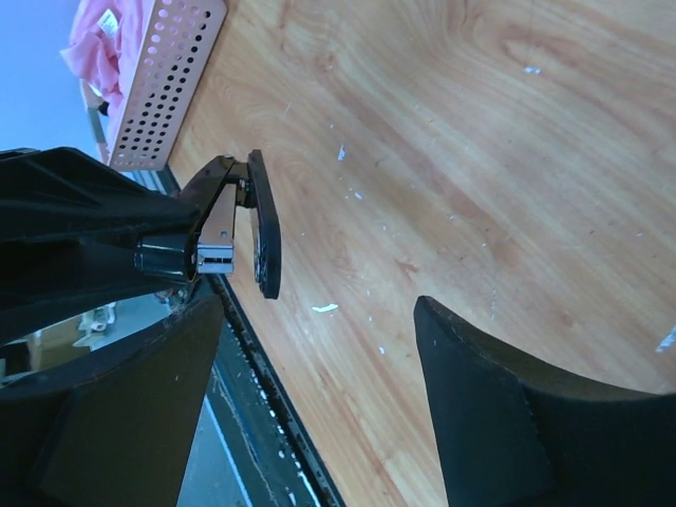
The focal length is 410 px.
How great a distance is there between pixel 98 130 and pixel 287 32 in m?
0.377

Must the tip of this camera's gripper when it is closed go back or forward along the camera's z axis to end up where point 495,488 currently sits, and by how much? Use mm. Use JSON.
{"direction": "back", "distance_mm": 71}

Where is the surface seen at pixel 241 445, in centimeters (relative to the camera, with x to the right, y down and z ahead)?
(-11.1, 23.1, 48.6)

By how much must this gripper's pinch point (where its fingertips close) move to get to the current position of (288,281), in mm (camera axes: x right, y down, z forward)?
(-40, 11, 263)

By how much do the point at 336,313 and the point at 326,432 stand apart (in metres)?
0.114

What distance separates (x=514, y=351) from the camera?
0.094m

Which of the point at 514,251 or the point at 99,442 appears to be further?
the point at 514,251

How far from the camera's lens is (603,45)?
0.210m

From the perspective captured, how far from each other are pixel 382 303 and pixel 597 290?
0.150m

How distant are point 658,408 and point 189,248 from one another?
0.177m

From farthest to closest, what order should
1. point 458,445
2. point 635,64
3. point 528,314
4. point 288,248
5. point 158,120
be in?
point 158,120
point 288,248
point 528,314
point 635,64
point 458,445

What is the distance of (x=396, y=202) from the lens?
0.311 meters

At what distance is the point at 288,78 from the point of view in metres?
0.401

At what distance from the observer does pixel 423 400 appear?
30.0 centimetres

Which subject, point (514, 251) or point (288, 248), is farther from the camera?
point (288, 248)

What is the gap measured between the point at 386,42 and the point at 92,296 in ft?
0.872

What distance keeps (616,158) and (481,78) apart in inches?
3.74

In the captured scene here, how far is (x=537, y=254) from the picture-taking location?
0.780 ft

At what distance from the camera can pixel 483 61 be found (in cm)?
25.7

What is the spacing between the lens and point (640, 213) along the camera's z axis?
20.1 centimetres

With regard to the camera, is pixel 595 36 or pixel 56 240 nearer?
pixel 56 240

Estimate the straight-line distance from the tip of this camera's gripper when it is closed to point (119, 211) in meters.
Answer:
0.100

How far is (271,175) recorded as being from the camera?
1.402 feet

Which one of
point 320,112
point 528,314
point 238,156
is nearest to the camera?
point 528,314

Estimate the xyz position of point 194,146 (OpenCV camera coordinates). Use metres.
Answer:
(-0.190, -0.142, 0.556)

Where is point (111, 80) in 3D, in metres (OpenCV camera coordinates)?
(-0.315, -0.240, 0.574)

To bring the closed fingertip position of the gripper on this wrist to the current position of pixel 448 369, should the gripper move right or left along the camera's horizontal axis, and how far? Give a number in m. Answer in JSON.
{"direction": "right", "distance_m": 0.036}
